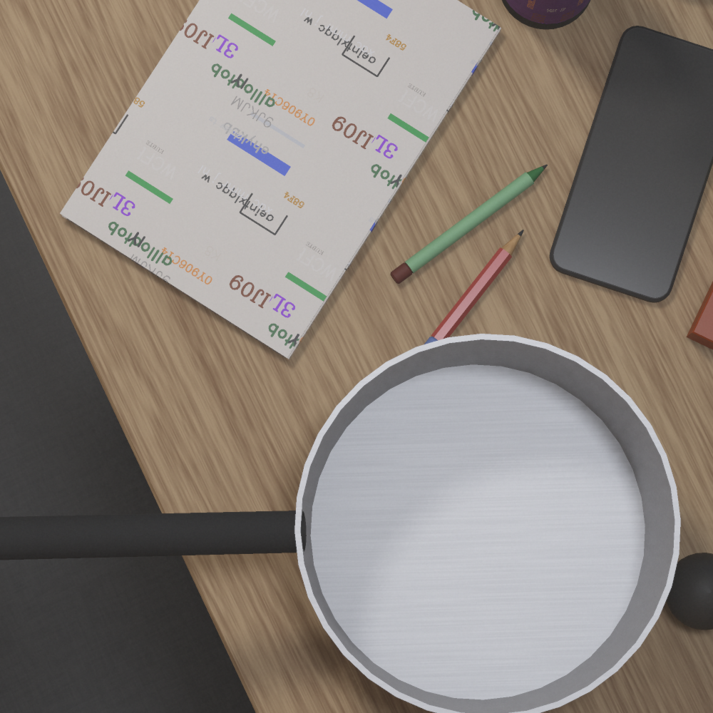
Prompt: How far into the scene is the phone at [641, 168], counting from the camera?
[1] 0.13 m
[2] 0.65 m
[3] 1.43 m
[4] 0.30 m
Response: 3

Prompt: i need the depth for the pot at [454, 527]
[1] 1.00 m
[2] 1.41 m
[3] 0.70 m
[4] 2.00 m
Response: 2

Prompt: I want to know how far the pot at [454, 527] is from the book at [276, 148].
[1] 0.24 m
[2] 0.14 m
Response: 1

